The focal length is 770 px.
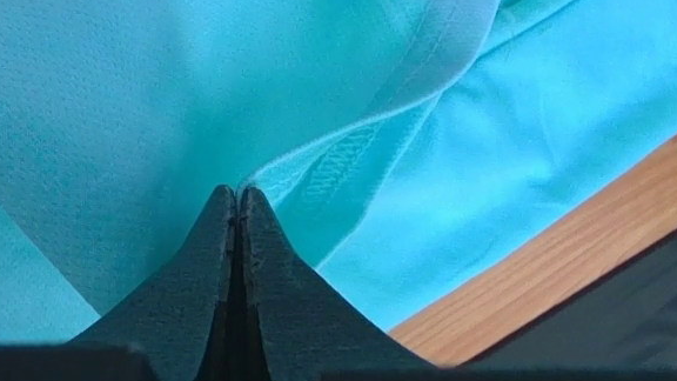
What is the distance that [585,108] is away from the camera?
36.0 cm

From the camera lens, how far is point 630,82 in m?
0.376

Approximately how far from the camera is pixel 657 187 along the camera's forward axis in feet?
1.378

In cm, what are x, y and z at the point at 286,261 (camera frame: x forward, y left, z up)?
(10.4, 0.7, -0.9)

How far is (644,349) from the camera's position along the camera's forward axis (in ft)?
1.459

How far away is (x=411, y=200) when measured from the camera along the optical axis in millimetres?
306

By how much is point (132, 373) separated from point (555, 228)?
0.361m

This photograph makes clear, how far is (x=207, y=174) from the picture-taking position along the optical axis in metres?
0.190

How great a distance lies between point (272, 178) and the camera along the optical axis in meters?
0.178

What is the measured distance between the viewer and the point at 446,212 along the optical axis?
0.318 metres

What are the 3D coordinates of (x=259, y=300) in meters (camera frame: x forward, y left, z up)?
(0.090, 0.009, -0.013)

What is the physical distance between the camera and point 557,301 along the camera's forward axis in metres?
0.395

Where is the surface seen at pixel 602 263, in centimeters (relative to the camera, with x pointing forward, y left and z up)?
(40.8, -13.0, -3.5)
